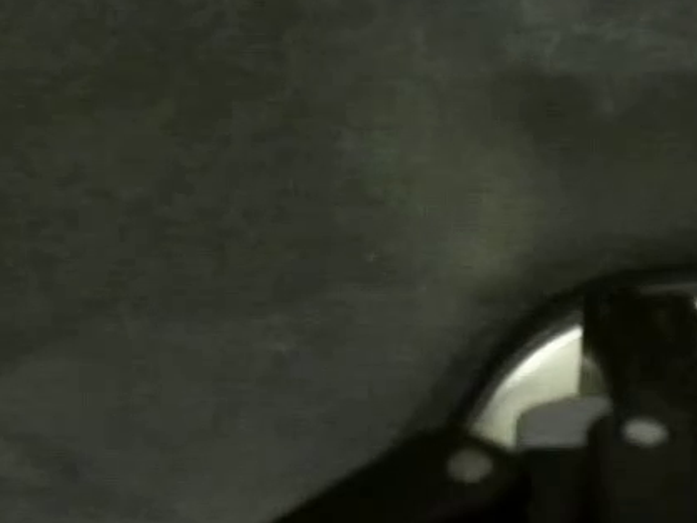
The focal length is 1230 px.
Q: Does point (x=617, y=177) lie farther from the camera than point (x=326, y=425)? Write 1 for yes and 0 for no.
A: 0
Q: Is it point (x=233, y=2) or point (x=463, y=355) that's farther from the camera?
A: That would be point (x=463, y=355).
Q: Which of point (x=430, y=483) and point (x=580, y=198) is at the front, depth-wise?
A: Looks like point (x=430, y=483).
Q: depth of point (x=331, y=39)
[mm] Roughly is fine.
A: 161 mm or so.
